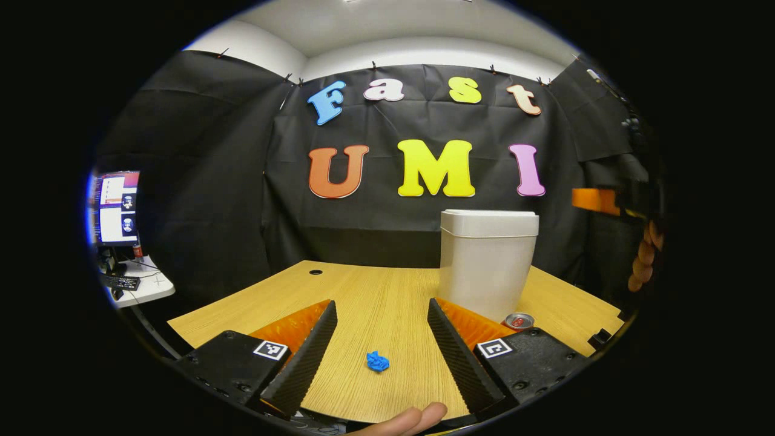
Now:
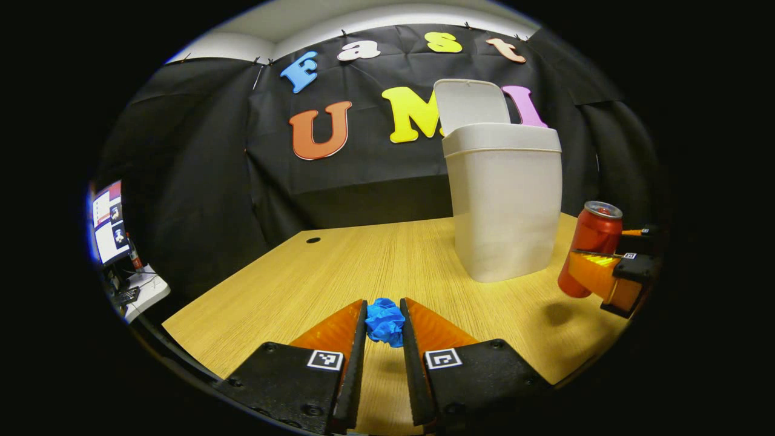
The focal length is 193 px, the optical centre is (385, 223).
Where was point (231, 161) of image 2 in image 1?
[249, 181]
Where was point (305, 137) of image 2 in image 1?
[321, 174]
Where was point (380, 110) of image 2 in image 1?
[393, 161]
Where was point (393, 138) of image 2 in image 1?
[401, 191]
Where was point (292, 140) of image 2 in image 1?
[309, 174]
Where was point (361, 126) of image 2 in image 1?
[374, 173]
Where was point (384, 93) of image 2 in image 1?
[399, 144]
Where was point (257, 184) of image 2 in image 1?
[269, 208]
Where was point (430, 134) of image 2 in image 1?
[434, 192]
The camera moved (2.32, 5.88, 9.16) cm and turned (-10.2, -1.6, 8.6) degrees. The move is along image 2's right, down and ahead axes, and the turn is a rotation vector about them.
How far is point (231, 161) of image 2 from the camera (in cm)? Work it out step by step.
Same point in image 1: (249, 181)
Lens distortion: too large to triangulate
Depth by eye ≈ 62.4 cm
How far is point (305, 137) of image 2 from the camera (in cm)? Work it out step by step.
Same point in image 1: (321, 174)
Lens distortion: too large to triangulate
Depth by eye ≈ 68.0 cm
